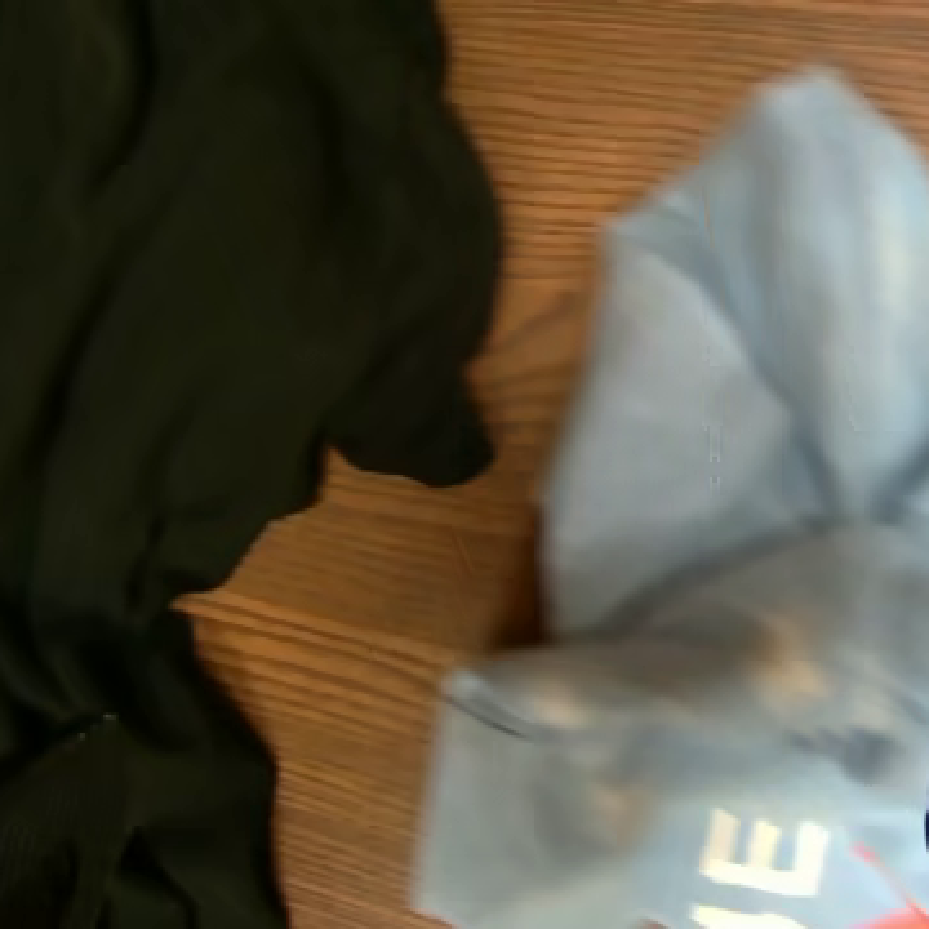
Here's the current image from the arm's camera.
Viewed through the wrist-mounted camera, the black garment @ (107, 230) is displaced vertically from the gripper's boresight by 25 mm up.
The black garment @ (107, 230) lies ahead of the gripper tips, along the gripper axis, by 187 mm.
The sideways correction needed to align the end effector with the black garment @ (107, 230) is 130 mm to the left.
